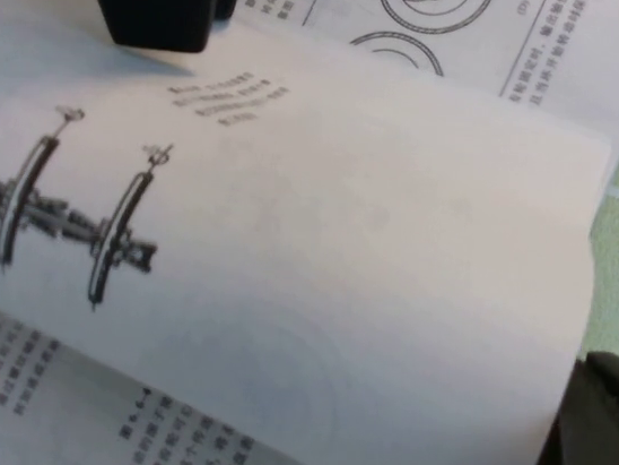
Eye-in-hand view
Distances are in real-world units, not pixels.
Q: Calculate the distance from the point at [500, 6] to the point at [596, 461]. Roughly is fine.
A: roughly 159 mm
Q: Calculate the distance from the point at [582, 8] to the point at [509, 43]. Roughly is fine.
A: roughly 24 mm
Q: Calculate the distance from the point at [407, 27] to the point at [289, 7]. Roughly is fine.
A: roughly 37 mm
